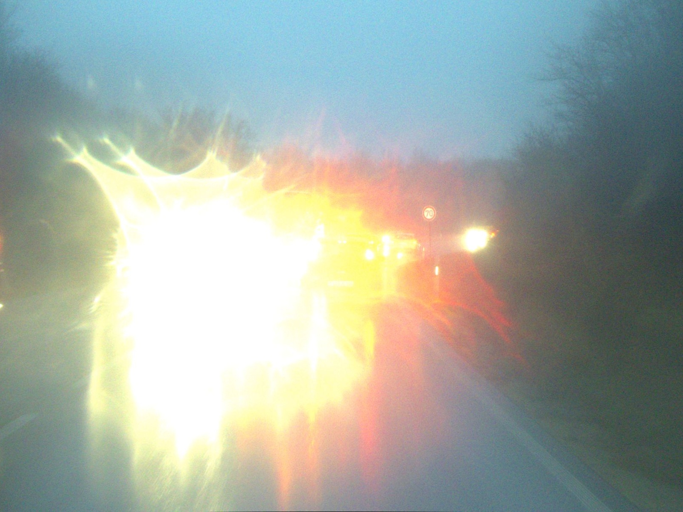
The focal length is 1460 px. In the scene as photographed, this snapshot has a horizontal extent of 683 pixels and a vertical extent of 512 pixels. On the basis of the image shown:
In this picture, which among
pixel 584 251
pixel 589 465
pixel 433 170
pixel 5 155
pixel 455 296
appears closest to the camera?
pixel 589 465

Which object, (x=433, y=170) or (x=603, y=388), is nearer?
(x=603, y=388)

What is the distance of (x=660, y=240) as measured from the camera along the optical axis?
2967cm

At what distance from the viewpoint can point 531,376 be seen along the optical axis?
16.3 metres

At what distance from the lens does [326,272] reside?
2872 centimetres

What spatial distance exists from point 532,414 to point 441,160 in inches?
2396

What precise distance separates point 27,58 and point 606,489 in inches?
326

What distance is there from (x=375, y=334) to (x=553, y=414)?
51.9ft

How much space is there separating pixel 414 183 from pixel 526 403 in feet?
197

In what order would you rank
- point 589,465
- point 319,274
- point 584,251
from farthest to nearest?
point 584,251
point 319,274
point 589,465

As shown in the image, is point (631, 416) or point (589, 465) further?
point (631, 416)

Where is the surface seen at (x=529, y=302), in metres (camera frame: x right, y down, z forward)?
(3.94, 0.97, 30.64)

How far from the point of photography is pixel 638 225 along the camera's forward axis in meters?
29.4

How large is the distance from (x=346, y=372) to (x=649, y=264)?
6.53 metres

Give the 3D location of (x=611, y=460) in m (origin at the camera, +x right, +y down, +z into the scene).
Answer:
(1.88, 1.42, 10.24)

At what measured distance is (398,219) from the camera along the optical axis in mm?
73596

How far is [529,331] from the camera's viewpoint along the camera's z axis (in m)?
22.1

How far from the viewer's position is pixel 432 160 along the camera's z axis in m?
73.4

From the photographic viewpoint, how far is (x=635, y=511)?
8711 millimetres

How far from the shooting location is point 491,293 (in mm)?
31885

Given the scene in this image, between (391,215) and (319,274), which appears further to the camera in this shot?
(391,215)

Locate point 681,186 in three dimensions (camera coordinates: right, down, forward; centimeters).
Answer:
(700, -143, 3022)

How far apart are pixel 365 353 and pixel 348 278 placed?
1499 millimetres
